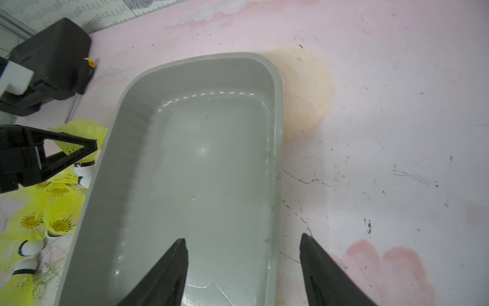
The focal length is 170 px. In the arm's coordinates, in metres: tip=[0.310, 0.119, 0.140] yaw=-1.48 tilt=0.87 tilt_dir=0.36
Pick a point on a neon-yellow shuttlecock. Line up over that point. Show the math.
Neon-yellow shuttlecock: at (63, 208)
Spot straight below the gripper: (273, 233)
Offset right in the picture: about -0.360 m
Offset up in the picture: about 0.027 m
Picture right, in the arm's axes = (cos(yaw), sin(yaw)) = (cos(-1.48), sin(-1.48)) = (0.091, -0.996)
Picture up, in the arm's axes = (-sin(yaw), cos(yaw)) = (0.996, 0.091)
Move = offset right * picture right + offset up * picture up = -0.360 * (0.091, -0.996) + 0.027 * (0.996, 0.091) = (-0.006, 0.361) m
New position = tip + move = (0.310, 0.119) + (-0.006, 0.361) = (0.304, 0.480) m
Length of the move = sqrt((-0.006)^2 + 0.361^2) = 0.361 m
Already lined up (within 0.02 m)? 0.361 >= 0.02, so no
